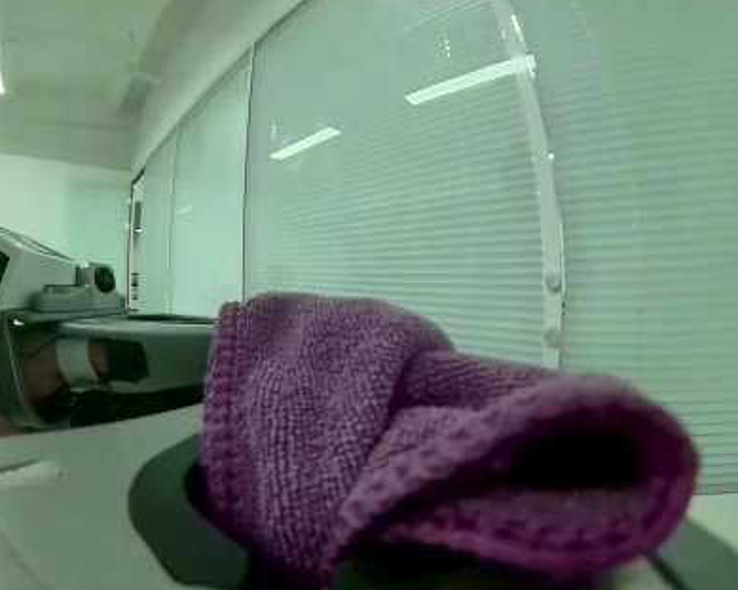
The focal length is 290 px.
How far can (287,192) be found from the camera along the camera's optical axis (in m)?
0.979

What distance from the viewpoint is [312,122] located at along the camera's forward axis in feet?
2.878

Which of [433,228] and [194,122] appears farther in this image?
[194,122]

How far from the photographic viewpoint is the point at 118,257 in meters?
2.793

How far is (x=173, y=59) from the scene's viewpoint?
1786mm

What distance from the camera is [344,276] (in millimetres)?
859

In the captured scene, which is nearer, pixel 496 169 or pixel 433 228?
pixel 496 169

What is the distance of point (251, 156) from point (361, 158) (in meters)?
0.630

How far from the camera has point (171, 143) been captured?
1.770m

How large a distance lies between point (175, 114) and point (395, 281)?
2.298 meters

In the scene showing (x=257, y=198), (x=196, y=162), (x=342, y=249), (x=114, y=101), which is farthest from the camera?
(x=114, y=101)

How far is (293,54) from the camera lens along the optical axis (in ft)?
2.977

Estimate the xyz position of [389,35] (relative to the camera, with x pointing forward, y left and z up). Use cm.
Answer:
(66.7, -9.4, 78.5)

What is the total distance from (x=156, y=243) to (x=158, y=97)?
66.33 inches

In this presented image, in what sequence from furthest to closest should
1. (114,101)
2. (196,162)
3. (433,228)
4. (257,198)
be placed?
(114,101)
(196,162)
(257,198)
(433,228)

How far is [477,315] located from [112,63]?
383.0cm

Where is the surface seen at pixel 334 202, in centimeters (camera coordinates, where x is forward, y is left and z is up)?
(85.4, 10.3, 28.9)

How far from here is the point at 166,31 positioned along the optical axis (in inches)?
60.10

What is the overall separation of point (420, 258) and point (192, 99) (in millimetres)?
1988

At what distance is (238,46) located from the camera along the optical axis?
1.120 m

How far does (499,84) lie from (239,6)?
1759 millimetres

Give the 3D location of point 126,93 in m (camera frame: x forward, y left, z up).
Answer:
(2.140, 2.886, 2.342)

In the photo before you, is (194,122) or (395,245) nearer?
(395,245)
